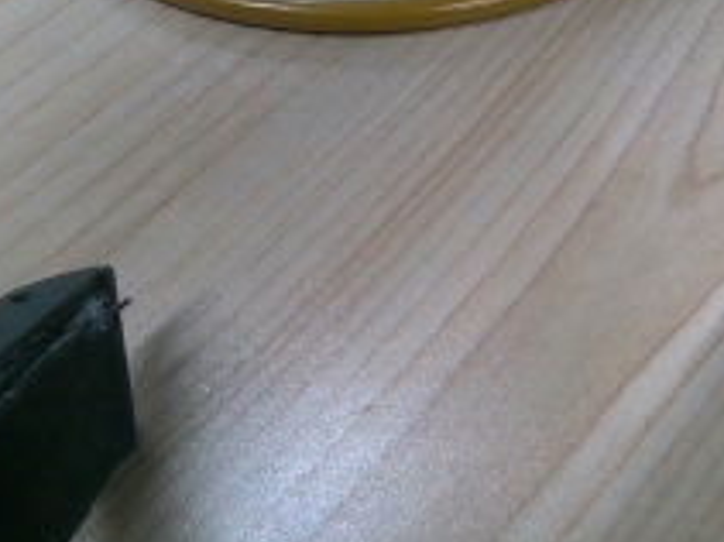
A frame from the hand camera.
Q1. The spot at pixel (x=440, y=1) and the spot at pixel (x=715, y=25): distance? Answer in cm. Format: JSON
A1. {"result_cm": 5}

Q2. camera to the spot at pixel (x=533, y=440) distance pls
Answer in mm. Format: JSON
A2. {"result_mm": 94}

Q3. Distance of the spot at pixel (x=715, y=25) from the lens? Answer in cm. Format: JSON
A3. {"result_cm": 12}

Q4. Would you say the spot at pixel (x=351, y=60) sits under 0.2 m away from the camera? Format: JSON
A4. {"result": true}

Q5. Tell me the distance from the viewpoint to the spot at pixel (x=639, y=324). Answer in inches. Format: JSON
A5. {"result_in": 4}

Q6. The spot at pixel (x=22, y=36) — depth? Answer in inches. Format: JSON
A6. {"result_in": 5}

